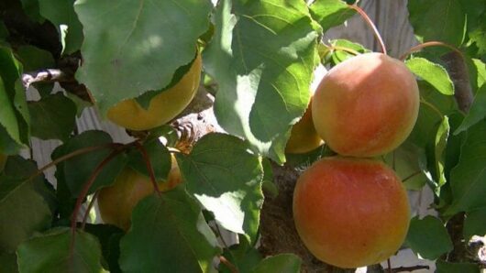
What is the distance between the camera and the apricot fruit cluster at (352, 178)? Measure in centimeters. 52.2 centimeters or so.
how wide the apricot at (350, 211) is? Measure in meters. It's about 0.048 meters across.
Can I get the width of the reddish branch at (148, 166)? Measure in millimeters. It's about 2 millimeters across.
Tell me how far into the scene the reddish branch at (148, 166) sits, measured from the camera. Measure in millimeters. The camera is 489 millimeters from the reddish branch at (148, 166).
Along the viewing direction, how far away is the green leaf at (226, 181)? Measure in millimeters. Estimated at 469 millimeters.
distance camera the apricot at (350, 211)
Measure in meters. The depth is 0.514 meters.
